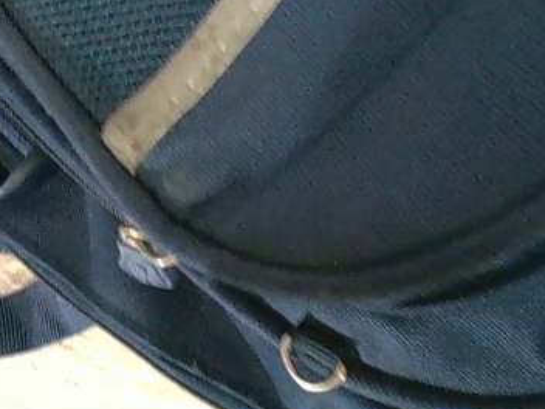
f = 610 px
| point (x=47, y=315) depth estimate (cm) | 22 |
| distance camera to point (x=47, y=310) (cm) | 22 |
| sensor-to-point (x=124, y=377) distance (cm) | 22 |
| direct distance point (x=47, y=310)–point (x=124, y=377) (cm) | 4 |
| depth of point (x=3, y=276) (cm) | 23 |
